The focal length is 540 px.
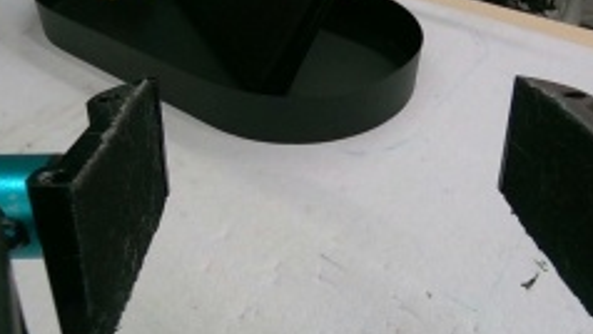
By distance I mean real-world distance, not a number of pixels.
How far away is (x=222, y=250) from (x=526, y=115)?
0.511 feet

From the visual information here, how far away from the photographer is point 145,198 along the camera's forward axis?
99mm

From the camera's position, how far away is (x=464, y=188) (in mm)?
263

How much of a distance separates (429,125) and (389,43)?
88mm

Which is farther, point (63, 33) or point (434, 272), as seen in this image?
point (63, 33)

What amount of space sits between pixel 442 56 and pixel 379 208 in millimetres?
158

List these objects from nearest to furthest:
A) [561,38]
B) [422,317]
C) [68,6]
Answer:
[422,317] → [561,38] → [68,6]

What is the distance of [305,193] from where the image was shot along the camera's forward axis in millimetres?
259

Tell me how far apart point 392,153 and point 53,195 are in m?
0.227

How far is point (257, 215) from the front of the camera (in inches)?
9.77

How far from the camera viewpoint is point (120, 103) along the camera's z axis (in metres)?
0.094

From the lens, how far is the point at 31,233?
3.14 inches

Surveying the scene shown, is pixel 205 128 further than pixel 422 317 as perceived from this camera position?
Yes

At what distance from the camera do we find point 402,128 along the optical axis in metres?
0.300

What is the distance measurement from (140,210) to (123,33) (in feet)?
1.048

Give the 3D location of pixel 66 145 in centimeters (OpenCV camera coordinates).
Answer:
(-12.2, -1.1, 28.4)

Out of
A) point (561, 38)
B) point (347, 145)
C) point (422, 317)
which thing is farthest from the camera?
point (561, 38)

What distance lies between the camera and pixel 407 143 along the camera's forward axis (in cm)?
29.0

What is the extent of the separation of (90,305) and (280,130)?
0.211 metres

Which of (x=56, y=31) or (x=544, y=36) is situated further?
(x=544, y=36)

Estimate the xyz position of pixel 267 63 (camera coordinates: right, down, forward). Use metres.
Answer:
(-0.016, -0.059, 0.308)

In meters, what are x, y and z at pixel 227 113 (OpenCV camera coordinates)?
(-0.036, -0.029, 0.286)

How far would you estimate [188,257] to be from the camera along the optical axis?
228 millimetres
